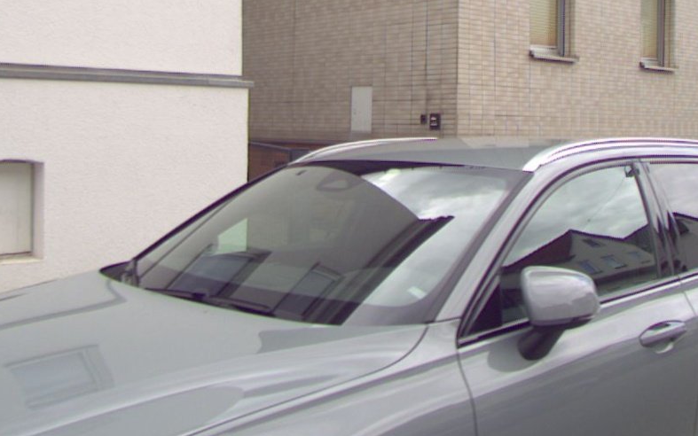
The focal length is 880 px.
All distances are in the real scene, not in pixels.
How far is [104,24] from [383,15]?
401 cm

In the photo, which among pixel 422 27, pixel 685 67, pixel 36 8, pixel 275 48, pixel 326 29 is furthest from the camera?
pixel 685 67

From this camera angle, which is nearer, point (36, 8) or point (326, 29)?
point (36, 8)

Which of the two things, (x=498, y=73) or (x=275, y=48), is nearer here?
(x=498, y=73)

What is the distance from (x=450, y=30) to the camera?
8.84 metres

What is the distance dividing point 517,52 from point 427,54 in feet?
3.37

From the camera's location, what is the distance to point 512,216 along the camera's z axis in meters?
4.58

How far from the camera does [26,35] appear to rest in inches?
230

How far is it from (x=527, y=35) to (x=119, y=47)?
4851 mm

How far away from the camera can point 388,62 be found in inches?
373

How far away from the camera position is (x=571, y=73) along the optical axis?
1004 cm

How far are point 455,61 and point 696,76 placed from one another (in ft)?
15.9

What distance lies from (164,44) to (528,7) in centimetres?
452

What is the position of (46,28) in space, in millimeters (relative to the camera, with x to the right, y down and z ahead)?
(-2096, -1256, 5934)

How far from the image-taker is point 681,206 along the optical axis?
3.02 meters

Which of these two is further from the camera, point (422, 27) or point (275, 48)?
point (275, 48)

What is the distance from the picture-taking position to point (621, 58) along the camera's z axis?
10768mm

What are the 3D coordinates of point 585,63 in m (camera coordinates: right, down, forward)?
(2.76, -1.74, 10.27)

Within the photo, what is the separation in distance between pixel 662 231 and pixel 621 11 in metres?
7.47

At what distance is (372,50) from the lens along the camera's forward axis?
966 cm

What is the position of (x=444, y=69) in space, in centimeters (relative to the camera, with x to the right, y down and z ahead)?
(97, -145, 892)

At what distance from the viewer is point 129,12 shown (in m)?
6.34

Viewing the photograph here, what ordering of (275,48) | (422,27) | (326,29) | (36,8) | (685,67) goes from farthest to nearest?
(685,67)
(275,48)
(326,29)
(422,27)
(36,8)
